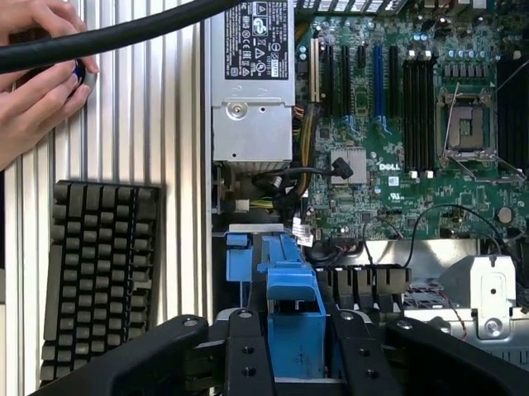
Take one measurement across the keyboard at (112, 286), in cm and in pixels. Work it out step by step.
Real span: about 12.1 cm
Edge pixels: (47, 281), (150, 289)
Apparent span = sqrt((150 - 47)^2 + (289 - 281)^2) = 103 px
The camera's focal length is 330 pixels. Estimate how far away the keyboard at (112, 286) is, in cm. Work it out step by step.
Distance from the camera = focal length * real span / apparent span = 330 * 12.1 / 103 = 38.8 cm
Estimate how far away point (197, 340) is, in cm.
9.7
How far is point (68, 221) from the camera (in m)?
0.39
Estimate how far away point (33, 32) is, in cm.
36.6
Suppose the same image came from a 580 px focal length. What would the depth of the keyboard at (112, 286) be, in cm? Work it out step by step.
Distance from the camera = focal length * real span / apparent span = 580 * 12.1 / 103 = 68.1 cm
